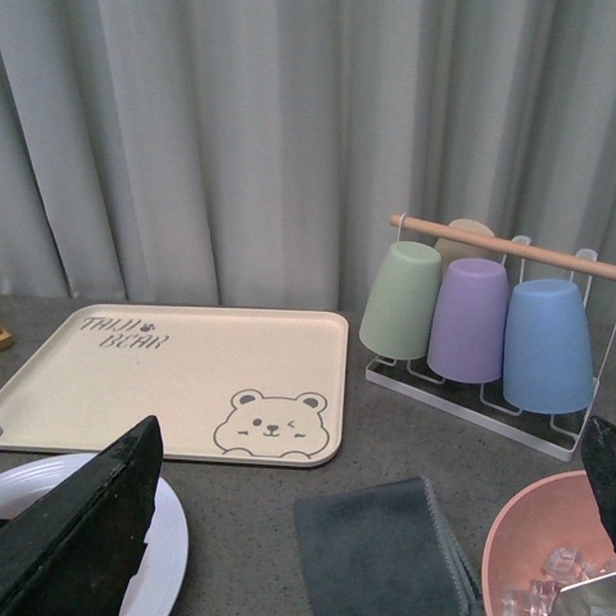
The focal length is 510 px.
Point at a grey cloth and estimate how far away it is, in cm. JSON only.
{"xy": [377, 544], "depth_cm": 40.0}
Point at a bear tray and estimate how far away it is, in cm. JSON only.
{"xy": [186, 371], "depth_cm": 61.6}
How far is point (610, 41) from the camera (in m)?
0.551
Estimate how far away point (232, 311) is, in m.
0.727
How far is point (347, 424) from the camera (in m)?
0.536
